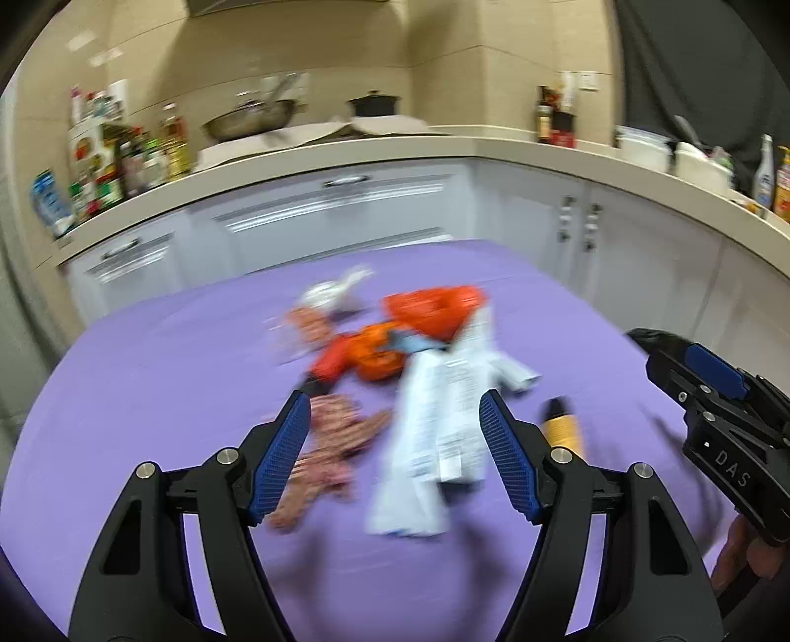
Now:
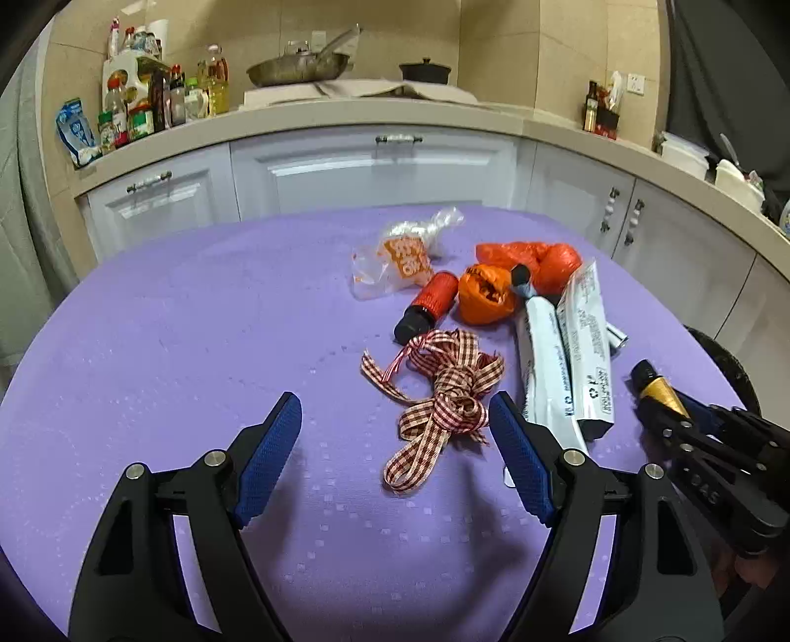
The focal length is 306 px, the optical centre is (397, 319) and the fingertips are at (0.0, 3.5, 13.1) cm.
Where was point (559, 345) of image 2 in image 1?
[432, 402]
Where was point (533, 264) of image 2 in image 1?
[430, 314]
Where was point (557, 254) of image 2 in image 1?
[456, 299]
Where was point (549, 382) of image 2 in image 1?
[409, 443]
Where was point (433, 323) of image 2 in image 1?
[327, 386]
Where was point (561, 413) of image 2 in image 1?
[410, 474]
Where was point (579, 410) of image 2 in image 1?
[436, 469]
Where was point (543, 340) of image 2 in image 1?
[414, 399]
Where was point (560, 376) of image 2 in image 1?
[422, 435]
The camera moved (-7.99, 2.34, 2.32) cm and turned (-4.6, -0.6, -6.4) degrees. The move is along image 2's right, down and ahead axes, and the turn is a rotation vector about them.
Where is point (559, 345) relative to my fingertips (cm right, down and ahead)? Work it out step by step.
In image 1: (432, 402)
Lens distortion: too large to triangulate
Estimated depth ≈ 16.2 cm
Right of the camera ≈ 9.6 cm
Down from the camera ≈ 1.5 cm
Offset = (right, down, depth) - fingertips = (9.6, 1.5, 16.2) - (0.0, 3.5, 13.1) = (9.6, -2.0, 3.1) cm
Between the fingers? no
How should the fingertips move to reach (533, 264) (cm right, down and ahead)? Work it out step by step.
In image 1: (430, 314)
Lens distortion: too large to triangulate
Estimated depth ≈ 23.7 cm
Right of the camera ≈ 11.4 cm
Down from the camera ≈ -4.6 cm
Offset = (right, down, depth) - fingertips = (11.4, -4.6, 23.7) - (0.0, 3.5, 13.1) = (11.4, -8.1, 10.6) cm
Between the fingers? no
